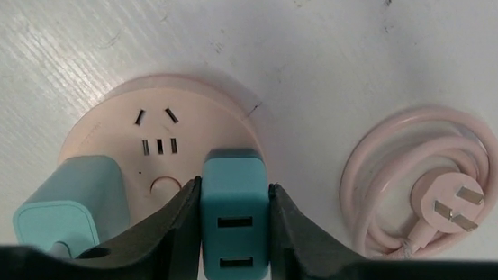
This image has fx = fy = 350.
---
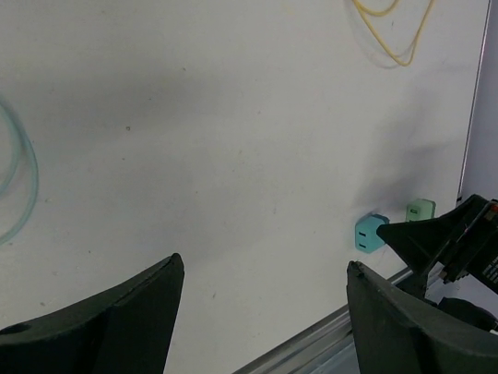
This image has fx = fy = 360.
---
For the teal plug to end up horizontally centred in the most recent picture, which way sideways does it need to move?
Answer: left
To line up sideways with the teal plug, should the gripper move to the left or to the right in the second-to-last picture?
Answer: left
